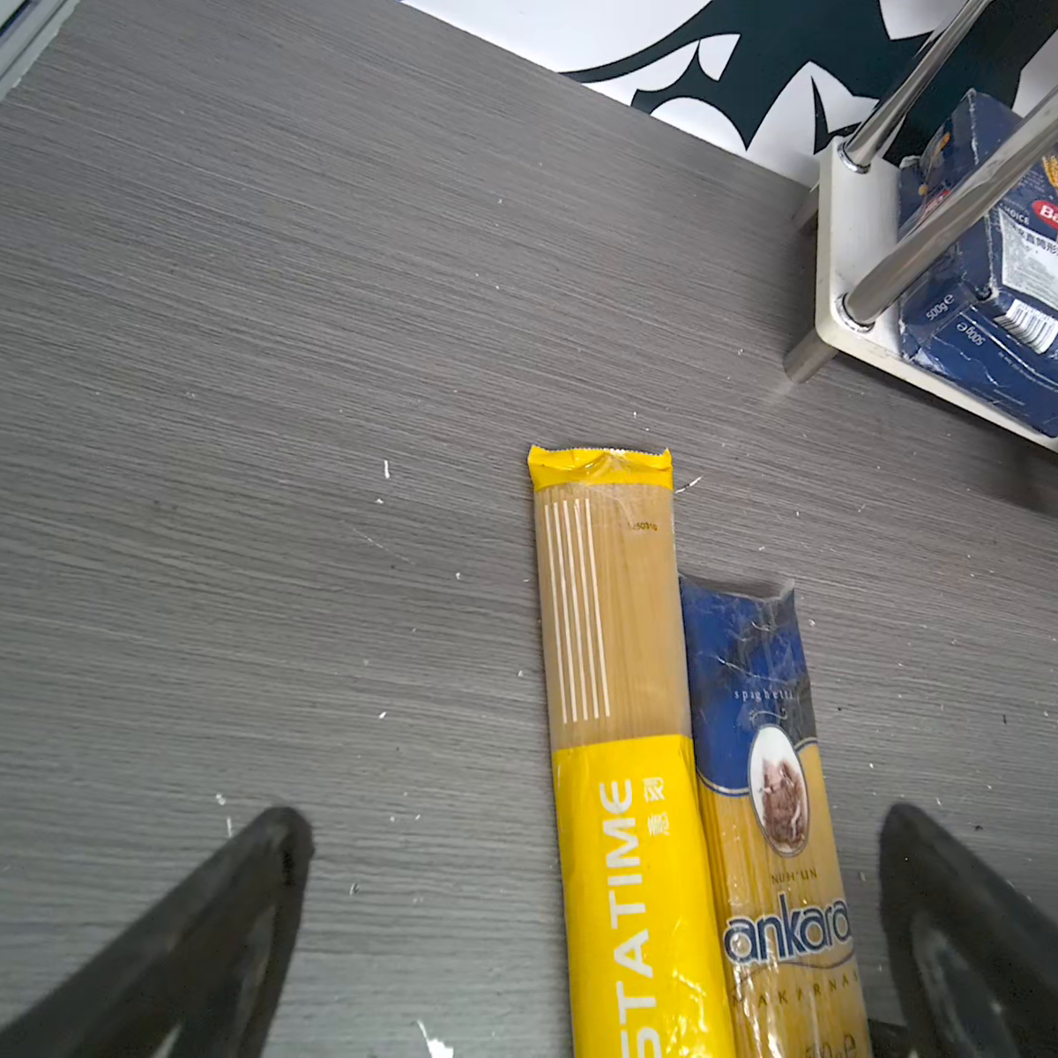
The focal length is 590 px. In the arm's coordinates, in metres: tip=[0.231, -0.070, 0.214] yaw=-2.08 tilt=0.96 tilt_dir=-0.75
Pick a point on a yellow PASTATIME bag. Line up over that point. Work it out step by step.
Yellow PASTATIME bag: at (648, 997)
Where the gripper would land: (436, 827)
Gap right in the image ≈ 0.085 m
Gap up in the image ≈ -0.058 m
Image right, in the arm's axes = (cos(yaw), sin(yaw)) = (cos(-2.08), sin(-2.08)) = (-0.487, -0.873)
Image up, in the arm's axes = (-sin(yaw), cos(yaw)) = (0.873, -0.487)
Move = gap right * image right + gap up * image up = 0.085 * (-0.487, -0.873) + (-0.058) * (0.873, -0.487) = (-0.092, -0.046) m
Target = tip + move = (0.231, -0.070) + (-0.092, -0.046) = (0.139, -0.116) m
Distance to move = sqrt((-0.092)^2 + (-0.046)^2) = 0.103 m
Lined up before the move (within 0.02 m)? 0.103 >= 0.02, so no
